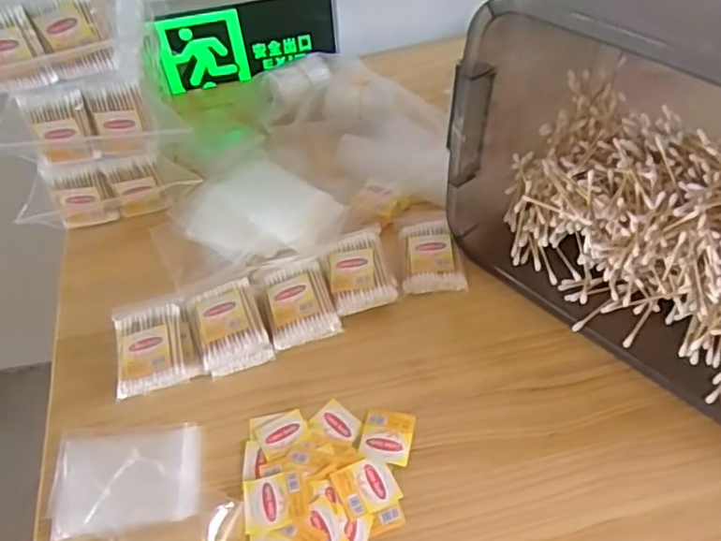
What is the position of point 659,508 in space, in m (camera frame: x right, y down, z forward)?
(0.206, 0.164, 0.436)

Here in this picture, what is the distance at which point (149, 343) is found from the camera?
0.531m

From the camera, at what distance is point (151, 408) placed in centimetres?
51.6

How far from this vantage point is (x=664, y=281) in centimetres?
52.5

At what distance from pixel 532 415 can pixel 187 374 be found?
0.276 m

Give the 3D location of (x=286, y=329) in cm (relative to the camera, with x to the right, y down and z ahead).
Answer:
(-6.2, 5.0, 53.2)

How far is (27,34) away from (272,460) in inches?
16.06

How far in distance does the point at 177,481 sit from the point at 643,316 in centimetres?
38.8

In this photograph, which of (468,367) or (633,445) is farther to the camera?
(468,367)

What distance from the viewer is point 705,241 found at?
0.506 metres

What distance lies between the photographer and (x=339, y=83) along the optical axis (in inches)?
28.17

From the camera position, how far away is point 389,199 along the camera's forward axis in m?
0.615

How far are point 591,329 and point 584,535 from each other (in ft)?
0.544

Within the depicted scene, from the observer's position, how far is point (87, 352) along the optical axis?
56.8 centimetres

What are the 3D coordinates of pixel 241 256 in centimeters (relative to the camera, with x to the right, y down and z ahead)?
(-11.2, -1.3, 59.5)

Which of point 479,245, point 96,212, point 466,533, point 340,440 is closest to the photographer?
point 466,533

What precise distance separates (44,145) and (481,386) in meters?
0.455

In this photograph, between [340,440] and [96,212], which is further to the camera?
[96,212]

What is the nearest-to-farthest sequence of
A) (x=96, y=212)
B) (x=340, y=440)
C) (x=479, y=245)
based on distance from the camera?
(x=340, y=440) < (x=479, y=245) < (x=96, y=212)

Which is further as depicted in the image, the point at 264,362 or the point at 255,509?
the point at 264,362

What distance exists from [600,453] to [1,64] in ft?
1.893

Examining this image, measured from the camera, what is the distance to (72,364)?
554mm

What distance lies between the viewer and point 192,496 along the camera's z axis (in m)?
0.467
